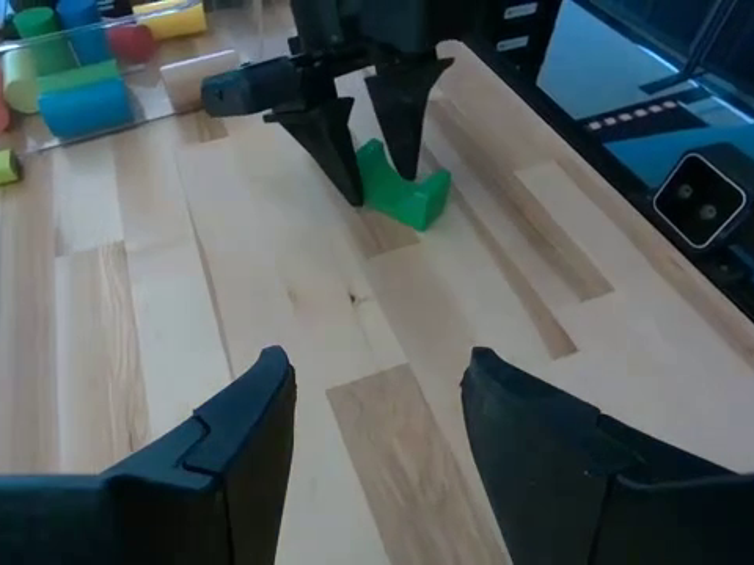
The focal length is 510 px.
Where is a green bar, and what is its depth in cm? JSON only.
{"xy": [85, 76], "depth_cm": 38.9}
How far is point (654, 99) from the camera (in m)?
1.814
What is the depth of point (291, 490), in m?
0.231
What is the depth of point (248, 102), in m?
0.247
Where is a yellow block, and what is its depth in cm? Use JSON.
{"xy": [165, 22], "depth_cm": 46.6}
